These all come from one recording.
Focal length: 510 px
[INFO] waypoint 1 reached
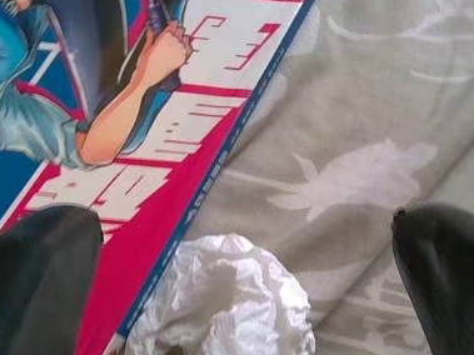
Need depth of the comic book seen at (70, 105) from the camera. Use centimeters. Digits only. 17.3
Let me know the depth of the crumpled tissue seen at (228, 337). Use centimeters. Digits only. 16.5
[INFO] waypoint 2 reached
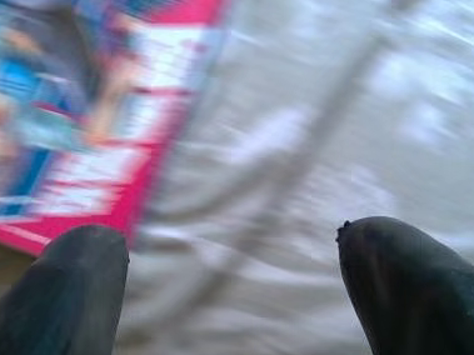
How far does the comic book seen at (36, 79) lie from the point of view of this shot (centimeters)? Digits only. 30.3
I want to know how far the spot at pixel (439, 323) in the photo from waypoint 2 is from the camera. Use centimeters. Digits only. 6.7
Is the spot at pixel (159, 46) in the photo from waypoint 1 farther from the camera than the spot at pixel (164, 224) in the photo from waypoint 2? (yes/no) No.
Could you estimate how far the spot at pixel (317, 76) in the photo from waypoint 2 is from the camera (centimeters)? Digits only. 34.8
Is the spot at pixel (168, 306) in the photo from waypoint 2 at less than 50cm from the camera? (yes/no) Yes.
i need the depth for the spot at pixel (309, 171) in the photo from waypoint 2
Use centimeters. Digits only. 32.8
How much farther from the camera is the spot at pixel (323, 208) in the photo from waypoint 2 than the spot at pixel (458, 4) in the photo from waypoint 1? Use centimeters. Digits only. 10.5
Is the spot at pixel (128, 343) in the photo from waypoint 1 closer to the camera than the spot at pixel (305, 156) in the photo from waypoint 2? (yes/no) Yes.
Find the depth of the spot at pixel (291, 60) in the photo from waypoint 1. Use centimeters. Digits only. 19.7
